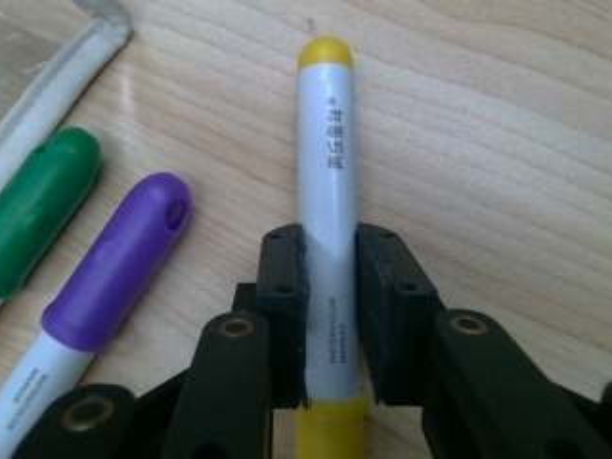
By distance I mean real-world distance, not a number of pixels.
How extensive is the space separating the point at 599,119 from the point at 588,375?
2.75 inches

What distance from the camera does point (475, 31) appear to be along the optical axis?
0.394 ft

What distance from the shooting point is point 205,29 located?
12.1 cm

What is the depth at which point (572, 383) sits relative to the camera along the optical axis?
11.0 centimetres

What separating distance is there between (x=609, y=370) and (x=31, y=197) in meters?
0.15

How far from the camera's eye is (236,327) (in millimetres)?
68

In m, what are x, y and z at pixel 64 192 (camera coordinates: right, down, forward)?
(-0.061, -0.009, 0.102)

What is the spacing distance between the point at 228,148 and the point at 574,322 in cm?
10.5

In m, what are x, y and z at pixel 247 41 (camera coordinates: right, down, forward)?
(-0.017, -0.055, 0.120)

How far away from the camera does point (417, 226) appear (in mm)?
114

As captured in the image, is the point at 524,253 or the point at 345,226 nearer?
the point at 345,226

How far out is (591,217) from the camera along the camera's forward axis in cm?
11.4

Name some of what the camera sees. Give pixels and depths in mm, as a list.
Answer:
- wooden counter (540, 163): 116 mm
- purple marker (98, 287): 98 mm
- yellow marker (327, 192): 87 mm
- green marker (2, 251): 98 mm

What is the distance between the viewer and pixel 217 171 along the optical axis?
0.380 ft

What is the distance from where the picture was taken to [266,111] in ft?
0.39

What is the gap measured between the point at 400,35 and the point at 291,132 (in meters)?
0.04
